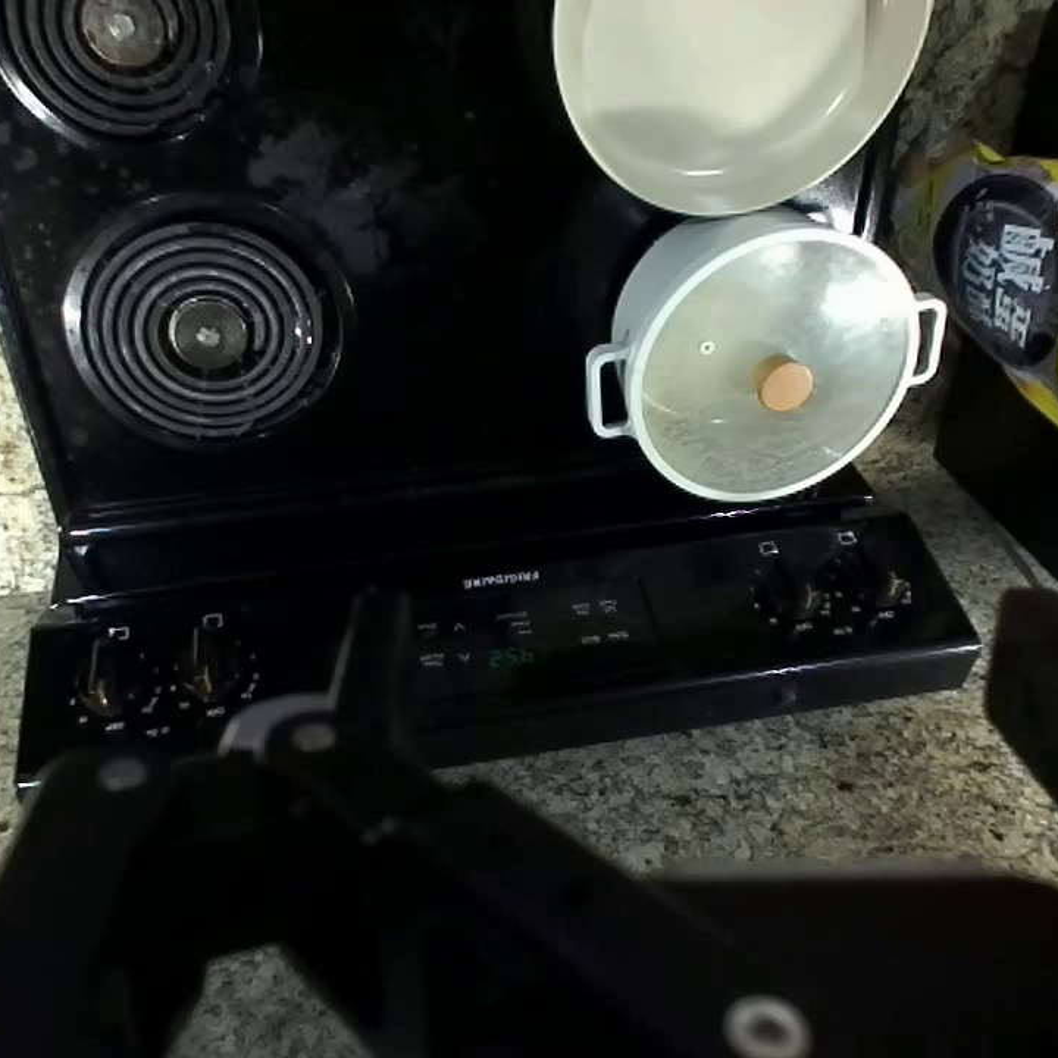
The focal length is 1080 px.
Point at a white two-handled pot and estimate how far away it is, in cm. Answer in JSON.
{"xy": [776, 332], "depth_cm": 86.3}
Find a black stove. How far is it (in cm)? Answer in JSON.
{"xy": [306, 232], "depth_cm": 83.0}
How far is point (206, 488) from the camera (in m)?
0.939
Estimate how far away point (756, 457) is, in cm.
88.6
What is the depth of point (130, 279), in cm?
81.4
